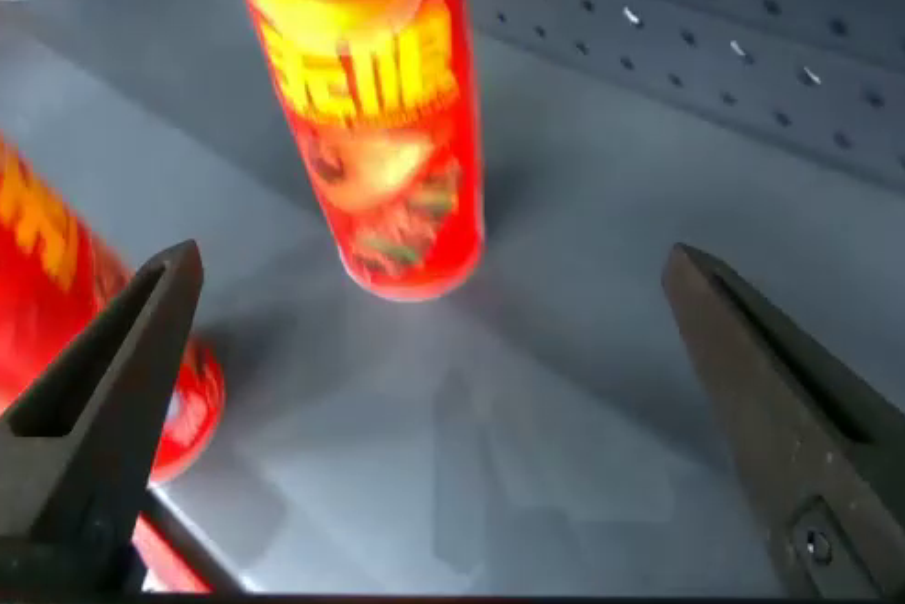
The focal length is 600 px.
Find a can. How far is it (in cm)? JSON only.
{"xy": [358, 13], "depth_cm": 14.5}
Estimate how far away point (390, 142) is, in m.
0.180
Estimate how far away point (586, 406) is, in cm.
22.5
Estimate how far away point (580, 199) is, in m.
0.274
